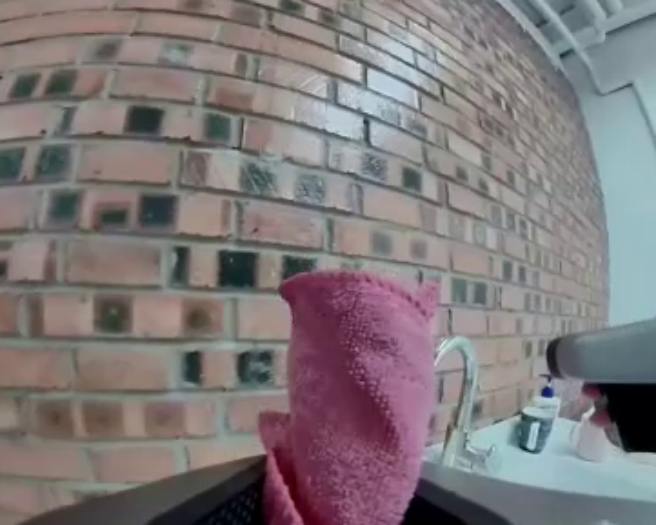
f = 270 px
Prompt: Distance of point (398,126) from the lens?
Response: 47.6 centimetres

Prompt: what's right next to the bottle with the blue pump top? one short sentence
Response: A dark container with a pale label is next to it.

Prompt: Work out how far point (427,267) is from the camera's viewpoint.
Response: 45.9 centimetres

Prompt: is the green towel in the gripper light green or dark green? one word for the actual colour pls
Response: Pink

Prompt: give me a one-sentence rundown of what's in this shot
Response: A gripper holds up a pink cloth in front of a brick wall, with a sink, a curved tap and a few containers off to the right.

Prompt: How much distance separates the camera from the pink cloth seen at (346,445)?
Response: 5.6 centimetres

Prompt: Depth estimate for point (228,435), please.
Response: 28.4 centimetres

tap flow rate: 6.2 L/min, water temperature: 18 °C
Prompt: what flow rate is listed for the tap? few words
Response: 6.2 L/min

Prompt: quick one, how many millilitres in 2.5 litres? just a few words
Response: 2500 millilitres

